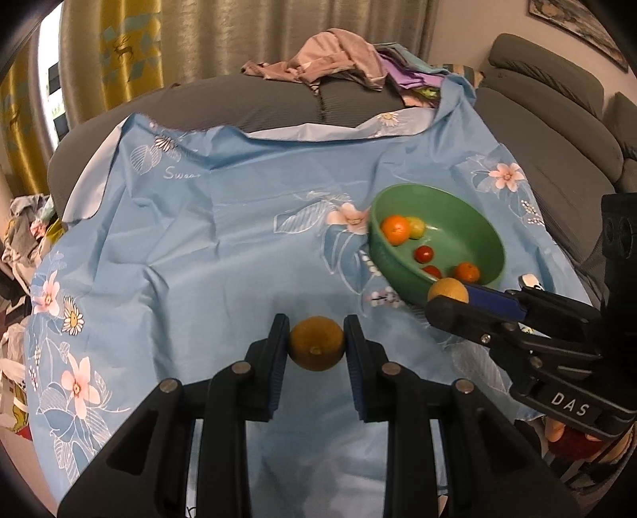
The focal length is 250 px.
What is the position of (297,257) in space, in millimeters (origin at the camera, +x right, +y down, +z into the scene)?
(-31, -4, 336)

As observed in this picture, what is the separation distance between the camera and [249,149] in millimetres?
507

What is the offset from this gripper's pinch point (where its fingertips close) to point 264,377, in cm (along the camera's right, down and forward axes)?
(-1.8, 0.5, -5.6)

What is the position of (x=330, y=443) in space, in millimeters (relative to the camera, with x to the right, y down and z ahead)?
(10, 162, 171)

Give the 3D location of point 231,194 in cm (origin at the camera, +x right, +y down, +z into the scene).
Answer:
(-16.4, -12.4, 42.4)

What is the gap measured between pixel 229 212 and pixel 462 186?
568 millimetres

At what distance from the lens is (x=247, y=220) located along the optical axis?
1.154ft

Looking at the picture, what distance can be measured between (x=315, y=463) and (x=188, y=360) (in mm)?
172

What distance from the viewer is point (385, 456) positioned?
0.563 feet

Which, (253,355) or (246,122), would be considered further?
(246,122)

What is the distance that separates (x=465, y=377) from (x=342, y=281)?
0.662ft

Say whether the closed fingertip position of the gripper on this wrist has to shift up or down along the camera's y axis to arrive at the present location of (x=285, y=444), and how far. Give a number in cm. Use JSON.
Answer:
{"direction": "down", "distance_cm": 13.2}

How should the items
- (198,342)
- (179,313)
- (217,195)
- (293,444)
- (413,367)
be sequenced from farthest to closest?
(217,195)
(179,313)
(198,342)
(413,367)
(293,444)

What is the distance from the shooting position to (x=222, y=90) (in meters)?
0.446

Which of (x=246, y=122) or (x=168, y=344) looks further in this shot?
(x=246, y=122)

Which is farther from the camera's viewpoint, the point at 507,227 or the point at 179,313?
the point at 507,227

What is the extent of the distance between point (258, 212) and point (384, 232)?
0.201 meters

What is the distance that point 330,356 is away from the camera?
0.101 meters

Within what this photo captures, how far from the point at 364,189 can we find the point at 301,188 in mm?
122

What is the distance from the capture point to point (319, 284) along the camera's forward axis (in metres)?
0.313

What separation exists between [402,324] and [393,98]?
2.223 ft

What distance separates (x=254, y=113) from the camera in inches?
19.13

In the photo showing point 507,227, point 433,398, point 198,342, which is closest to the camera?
point 433,398

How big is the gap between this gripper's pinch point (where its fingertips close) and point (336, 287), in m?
0.181

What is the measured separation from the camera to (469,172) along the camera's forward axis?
0.580 metres

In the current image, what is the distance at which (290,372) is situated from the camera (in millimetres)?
234

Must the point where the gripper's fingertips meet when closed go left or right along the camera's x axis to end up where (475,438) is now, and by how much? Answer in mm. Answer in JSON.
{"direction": "right", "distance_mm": 42}
